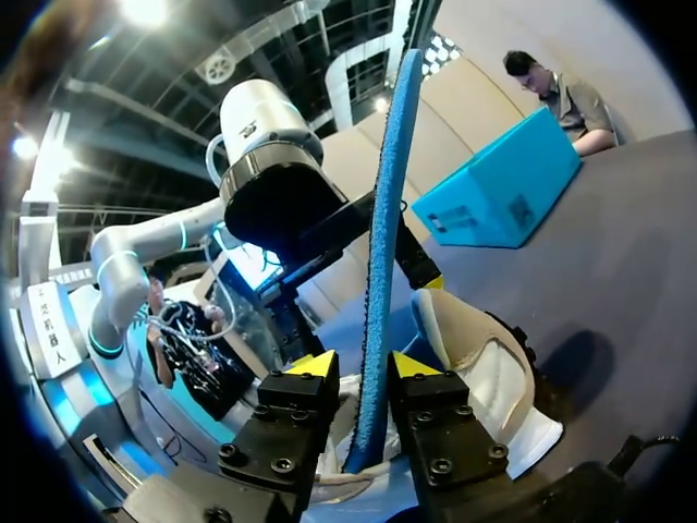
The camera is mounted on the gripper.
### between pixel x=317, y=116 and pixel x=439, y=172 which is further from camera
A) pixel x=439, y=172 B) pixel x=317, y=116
B

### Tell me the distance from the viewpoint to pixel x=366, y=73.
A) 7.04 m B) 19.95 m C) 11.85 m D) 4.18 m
D

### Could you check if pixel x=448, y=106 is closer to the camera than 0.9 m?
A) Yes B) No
B

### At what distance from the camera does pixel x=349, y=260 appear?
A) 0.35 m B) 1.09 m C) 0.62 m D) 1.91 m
D

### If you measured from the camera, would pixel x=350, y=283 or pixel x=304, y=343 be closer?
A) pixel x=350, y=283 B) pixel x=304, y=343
B

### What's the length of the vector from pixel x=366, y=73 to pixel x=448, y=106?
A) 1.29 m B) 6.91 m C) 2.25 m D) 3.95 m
D

